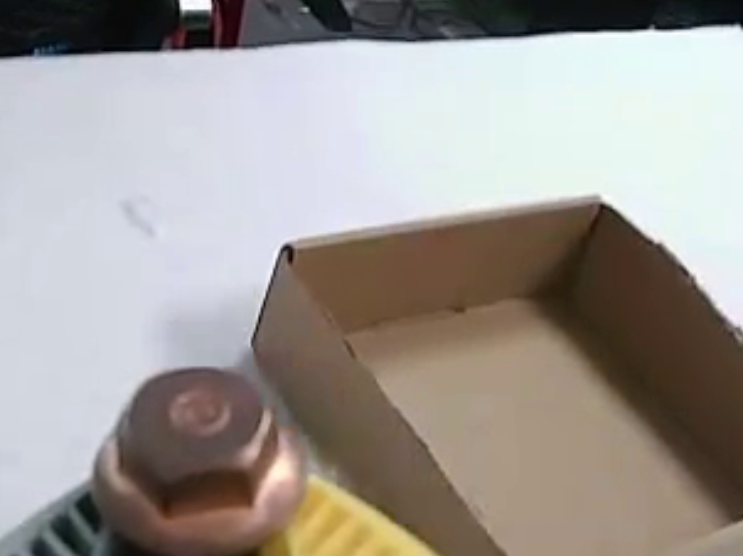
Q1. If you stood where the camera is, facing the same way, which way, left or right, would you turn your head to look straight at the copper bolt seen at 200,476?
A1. left

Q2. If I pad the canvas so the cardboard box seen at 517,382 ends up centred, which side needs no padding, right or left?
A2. left

